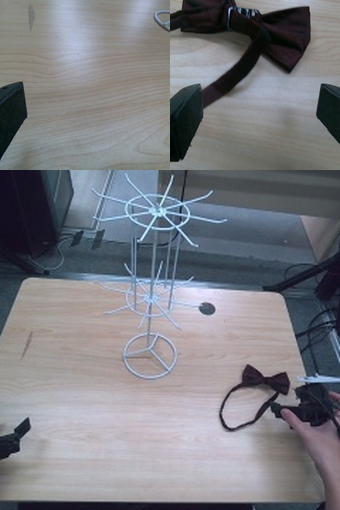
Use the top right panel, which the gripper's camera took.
Operator: Estimate the real-world distance between the point at 180,65 and the point at 218,57.
Robot: 0.036 m
Operator: Roughly how far is the point at 261,28 from the point at 206,145 in the actual scene?
Robot: 0.107 m
Operator: I'd like the distance from the camera to the point at 261,28.
Robot: 0.129 m
Operator: i need the depth for the point at 206,145
Robot: 0.124 m
Operator: Give the 3D distance separating the point at 214,132 and the point at 320,48.
Robot: 0.123 m
Operator: Please tell me the depth of the point at 214,132 as seen from the camera.
Robot: 0.126 m
Operator: I want to know how far the point at 253,38 is from the camera.
Robot: 0.139 m
Operator: The point at 218,57 — depth?
Robot: 0.142 m
